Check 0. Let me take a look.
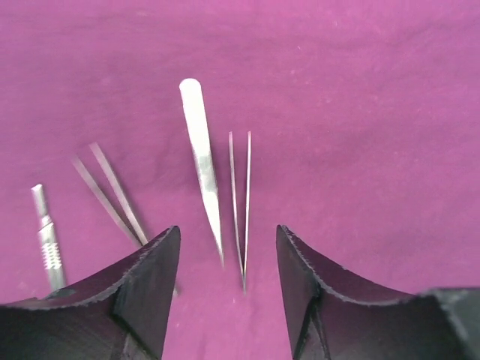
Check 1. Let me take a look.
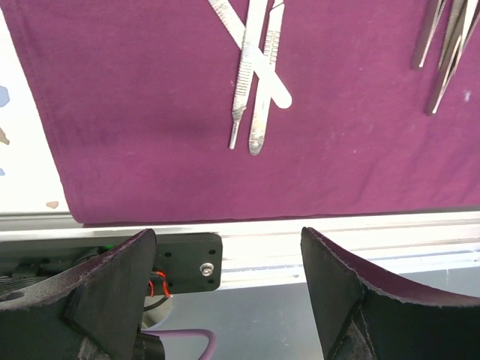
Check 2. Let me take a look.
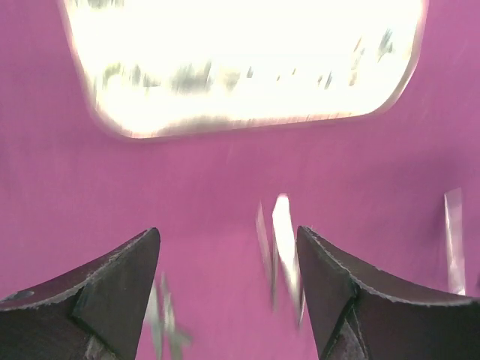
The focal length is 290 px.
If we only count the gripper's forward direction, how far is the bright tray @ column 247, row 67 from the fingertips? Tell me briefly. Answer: About 132 mm.
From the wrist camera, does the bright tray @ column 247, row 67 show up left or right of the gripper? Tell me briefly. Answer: right
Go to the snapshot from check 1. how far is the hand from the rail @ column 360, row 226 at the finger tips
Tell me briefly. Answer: The fingertips are 203 mm from the rail @ column 360, row 226.
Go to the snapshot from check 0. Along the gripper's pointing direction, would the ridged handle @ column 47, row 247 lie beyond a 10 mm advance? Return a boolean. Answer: true
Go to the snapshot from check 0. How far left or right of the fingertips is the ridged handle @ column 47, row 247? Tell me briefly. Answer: Best guess: 134 mm left.
